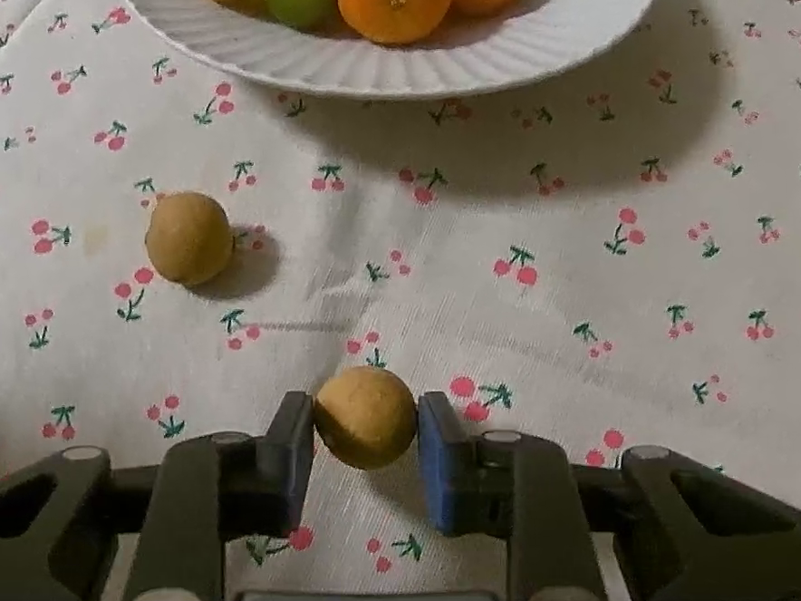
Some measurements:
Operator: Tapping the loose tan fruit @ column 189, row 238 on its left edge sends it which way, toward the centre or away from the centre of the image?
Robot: toward the centre
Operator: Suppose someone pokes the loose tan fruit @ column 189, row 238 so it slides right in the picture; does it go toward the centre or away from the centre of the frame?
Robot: toward the centre
